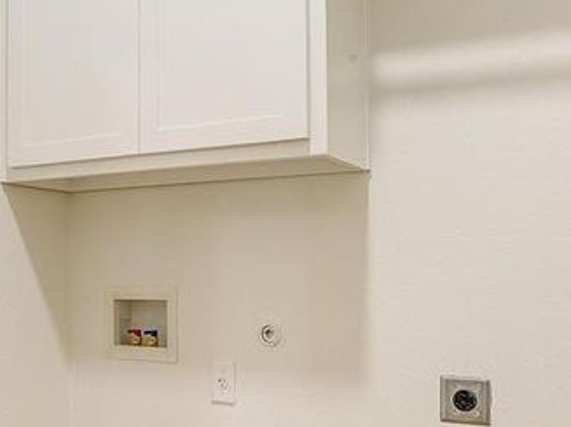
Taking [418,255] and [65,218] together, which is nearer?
[418,255]

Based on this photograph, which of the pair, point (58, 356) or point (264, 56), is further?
point (58, 356)

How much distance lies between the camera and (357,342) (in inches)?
77.2

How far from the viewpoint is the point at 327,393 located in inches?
78.0

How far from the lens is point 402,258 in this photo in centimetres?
193

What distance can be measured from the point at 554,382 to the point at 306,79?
0.85 metres

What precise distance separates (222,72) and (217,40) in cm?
8

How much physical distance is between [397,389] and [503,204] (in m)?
0.50

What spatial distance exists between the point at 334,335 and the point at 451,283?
12.4 inches

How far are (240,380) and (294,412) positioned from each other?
17 cm

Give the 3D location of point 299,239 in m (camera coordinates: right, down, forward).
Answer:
(0.03, 0.07, 2.04)

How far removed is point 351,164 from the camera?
6.17 ft

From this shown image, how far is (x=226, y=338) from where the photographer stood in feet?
6.92

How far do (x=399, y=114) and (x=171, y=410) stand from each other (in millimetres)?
1011

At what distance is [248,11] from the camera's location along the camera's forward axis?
5.84 ft

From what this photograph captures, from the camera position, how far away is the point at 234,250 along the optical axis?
2119 millimetres

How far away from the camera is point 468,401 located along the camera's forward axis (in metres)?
1.84

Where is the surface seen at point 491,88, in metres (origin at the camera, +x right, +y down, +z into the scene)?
(0.45, -0.28, 1.89)

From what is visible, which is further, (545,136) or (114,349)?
(114,349)

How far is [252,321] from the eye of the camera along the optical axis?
208 cm

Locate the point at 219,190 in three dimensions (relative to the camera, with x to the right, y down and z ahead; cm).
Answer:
(-19, -6, 214)
